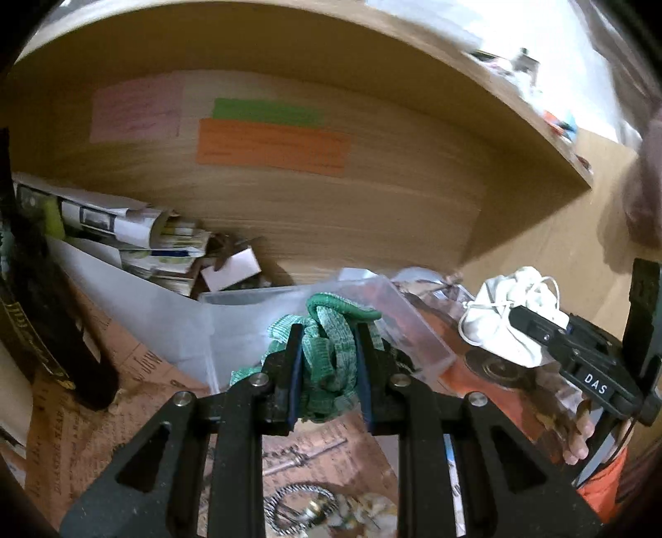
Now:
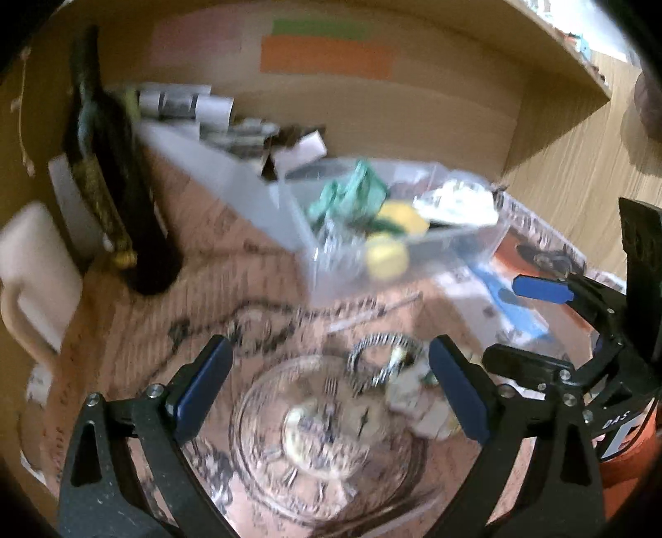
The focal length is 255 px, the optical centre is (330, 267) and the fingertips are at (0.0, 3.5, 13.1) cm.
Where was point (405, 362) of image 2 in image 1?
[317, 519]
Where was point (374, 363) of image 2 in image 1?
[293, 508]
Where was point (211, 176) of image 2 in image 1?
[134, 307]
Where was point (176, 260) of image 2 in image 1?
[113, 377]
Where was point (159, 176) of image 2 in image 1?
[84, 304]
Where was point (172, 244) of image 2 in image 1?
[107, 365]
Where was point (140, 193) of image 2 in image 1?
[65, 329]
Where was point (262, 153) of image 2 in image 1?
[189, 275]
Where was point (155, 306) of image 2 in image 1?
[97, 424]
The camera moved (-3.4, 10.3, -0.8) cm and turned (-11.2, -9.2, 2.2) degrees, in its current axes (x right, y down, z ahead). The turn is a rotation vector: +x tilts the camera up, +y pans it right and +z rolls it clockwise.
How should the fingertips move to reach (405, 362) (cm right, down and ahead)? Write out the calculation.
Match in image 1: (317, 519)
Lens distortion: too large to triangulate
Depth by eye: about 17.0 cm
Right of the camera: about 5.4 cm
Down from the camera: about 6.9 cm
From the fingertips = (right, down, depth) - fingertips = (5.4, 6.9, 17.0) - (0.0, 3.5, 13.1) = (5.4, 3.4, 3.9) cm
Would closing now pinch that exact spot? no
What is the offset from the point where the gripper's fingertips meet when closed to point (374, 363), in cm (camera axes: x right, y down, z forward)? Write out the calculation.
Match in image 1: (293, 508)
Lens distortion: too large to triangulate
Depth by eye: about 19.6 cm
Right of the camera: about 3.6 cm
Down from the camera: about 7.8 cm
From the fingertips = (right, down, depth) - fingertips = (3.6, 7.8, 19.6) - (0.0, 3.5, 13.1) = (3.6, 4.3, 6.5) cm
Would closing now pinch that exact spot? no
